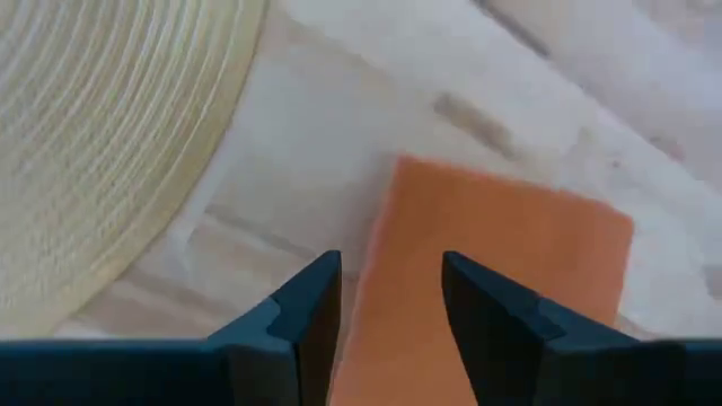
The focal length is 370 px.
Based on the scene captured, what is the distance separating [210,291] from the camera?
137mm

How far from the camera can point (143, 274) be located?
0.13 m

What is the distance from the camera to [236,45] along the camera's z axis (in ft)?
0.43

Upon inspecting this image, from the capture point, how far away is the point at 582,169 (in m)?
0.17

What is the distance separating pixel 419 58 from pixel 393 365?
0.13 metres

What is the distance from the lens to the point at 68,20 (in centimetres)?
12.1

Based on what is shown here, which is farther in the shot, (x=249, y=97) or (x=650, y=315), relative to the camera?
(x=650, y=315)

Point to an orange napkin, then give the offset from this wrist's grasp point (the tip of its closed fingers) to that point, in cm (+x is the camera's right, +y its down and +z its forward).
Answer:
[495, 259], offset (4.6, 0.4, 4.6)

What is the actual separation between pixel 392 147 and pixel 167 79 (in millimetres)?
85

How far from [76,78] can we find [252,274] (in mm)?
90

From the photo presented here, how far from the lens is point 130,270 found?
0.430ft

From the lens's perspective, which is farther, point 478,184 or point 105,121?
point 478,184

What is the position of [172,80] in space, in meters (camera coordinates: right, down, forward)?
(-0.068, -0.045, 0.128)

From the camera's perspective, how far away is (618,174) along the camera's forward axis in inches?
6.66

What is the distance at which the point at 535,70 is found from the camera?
156mm

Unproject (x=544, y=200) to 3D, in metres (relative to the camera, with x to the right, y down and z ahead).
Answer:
(0.079, -0.003, 0.158)

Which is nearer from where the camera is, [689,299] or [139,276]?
[139,276]

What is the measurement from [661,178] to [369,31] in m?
0.15
